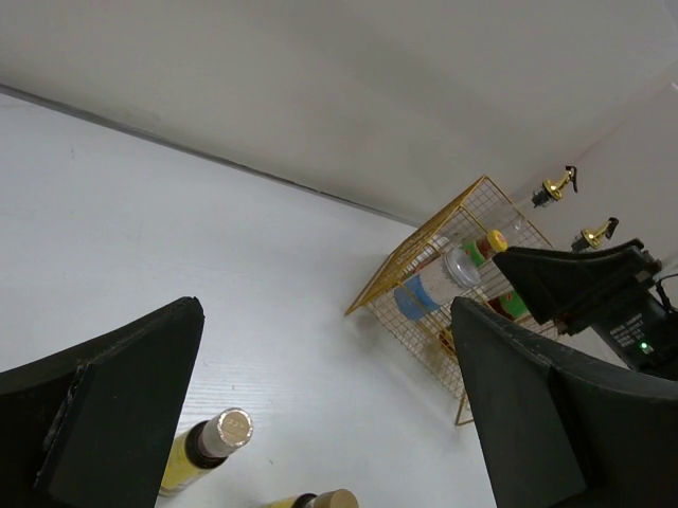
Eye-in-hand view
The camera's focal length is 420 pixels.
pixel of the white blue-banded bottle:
(415, 298)
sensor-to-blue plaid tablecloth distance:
Can't see any blue plaid tablecloth.
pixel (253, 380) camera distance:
48.7 centimeters.
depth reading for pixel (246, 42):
53.7 centimeters.
